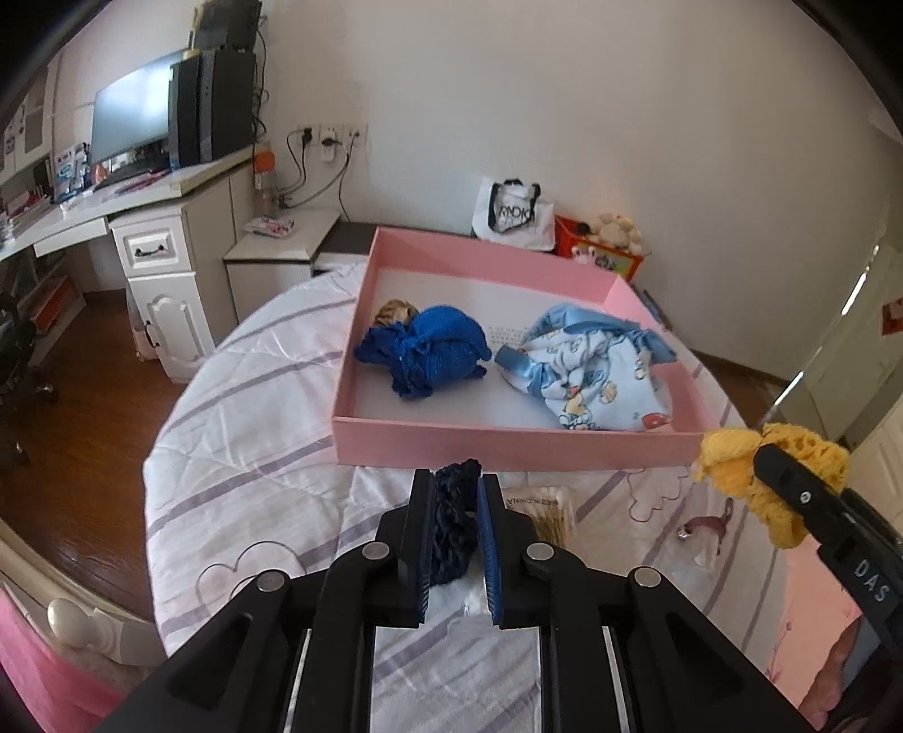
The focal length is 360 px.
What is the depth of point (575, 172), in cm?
107.9
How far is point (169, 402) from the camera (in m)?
1.011
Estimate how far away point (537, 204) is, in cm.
107.0
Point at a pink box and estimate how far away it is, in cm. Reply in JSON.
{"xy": [450, 438], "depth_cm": 20.0}
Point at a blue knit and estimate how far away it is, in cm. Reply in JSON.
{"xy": [434, 352], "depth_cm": 24.4}
